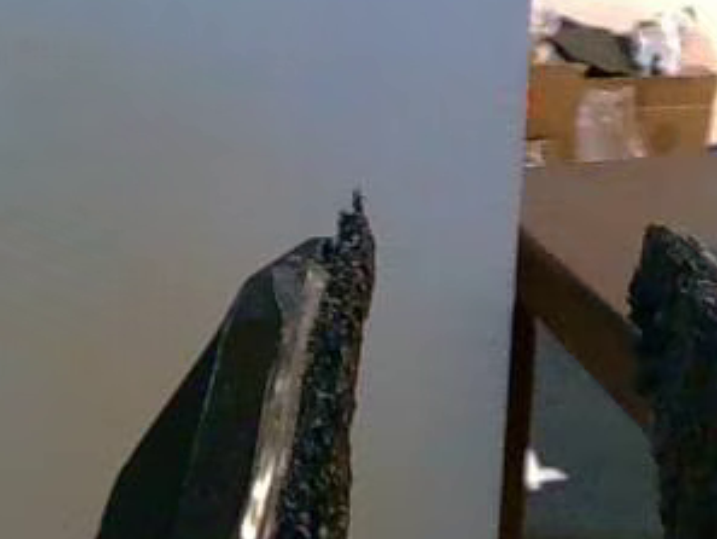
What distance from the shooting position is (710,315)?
92 millimetres

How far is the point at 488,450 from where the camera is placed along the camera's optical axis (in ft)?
2.39

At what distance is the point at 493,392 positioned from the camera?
712 millimetres

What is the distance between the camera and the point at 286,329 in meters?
0.09

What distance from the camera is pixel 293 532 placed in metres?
0.07

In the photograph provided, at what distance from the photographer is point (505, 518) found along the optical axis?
762 millimetres

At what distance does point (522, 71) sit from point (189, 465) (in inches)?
22.68

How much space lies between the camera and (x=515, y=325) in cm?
71.3

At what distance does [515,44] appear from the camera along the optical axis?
61.2cm

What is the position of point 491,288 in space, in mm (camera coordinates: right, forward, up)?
(92, 680, -12)

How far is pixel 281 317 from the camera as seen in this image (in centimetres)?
9.2

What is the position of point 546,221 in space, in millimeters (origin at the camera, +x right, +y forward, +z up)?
(138, 714, 36)

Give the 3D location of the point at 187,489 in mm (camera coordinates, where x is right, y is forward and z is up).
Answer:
(-13, 77, -16)
